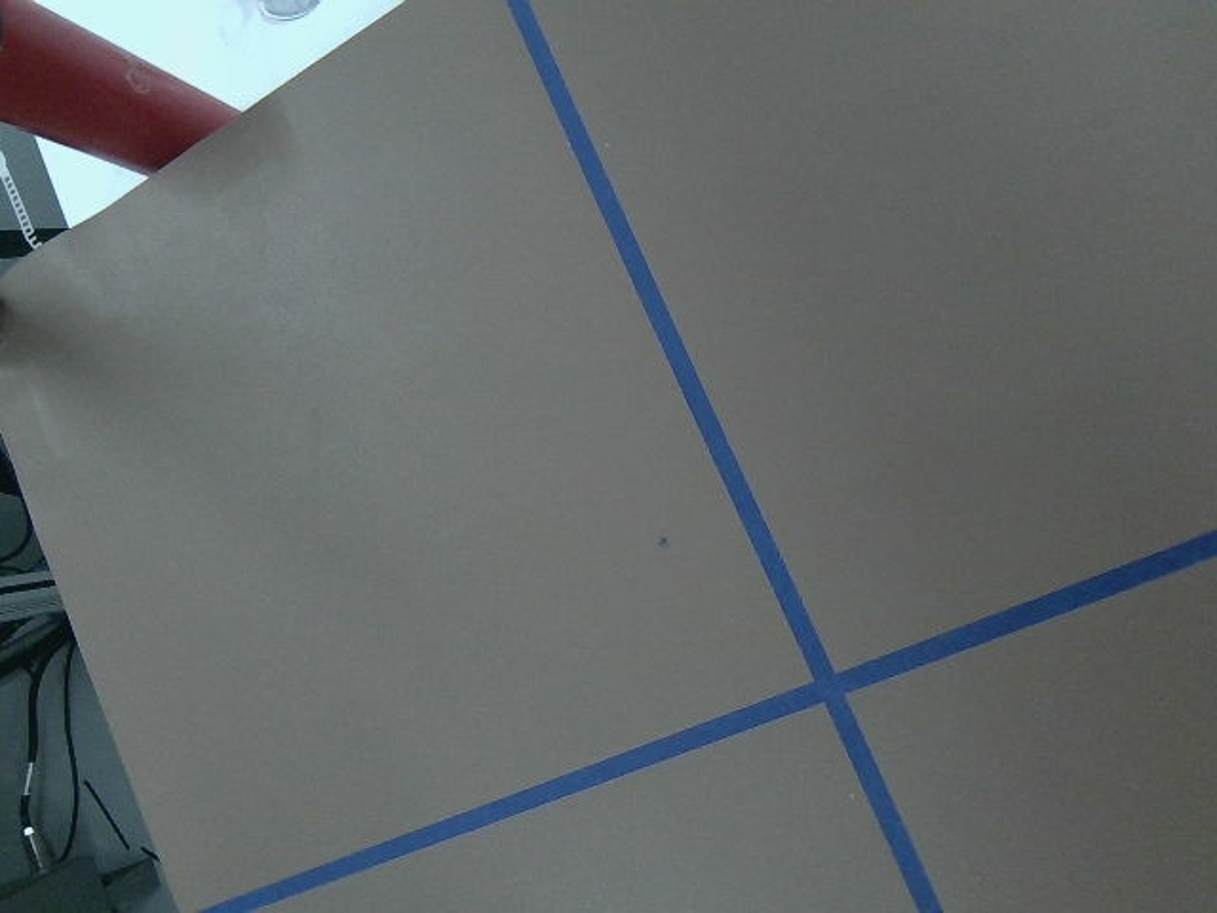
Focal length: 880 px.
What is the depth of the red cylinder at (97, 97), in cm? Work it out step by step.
Actual size ≈ 5.7 cm
Edges: (72, 147), (122, 51)
Size in the image = √((122 − 72)² + (147 − 51)²) = 108 px
Distance from the camera = focal length × actual size ÷ size in the image = 880 × 5.7 ÷ 108 = 46.4 cm
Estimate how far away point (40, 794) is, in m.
1.437
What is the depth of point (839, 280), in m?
0.403
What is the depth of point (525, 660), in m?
0.450
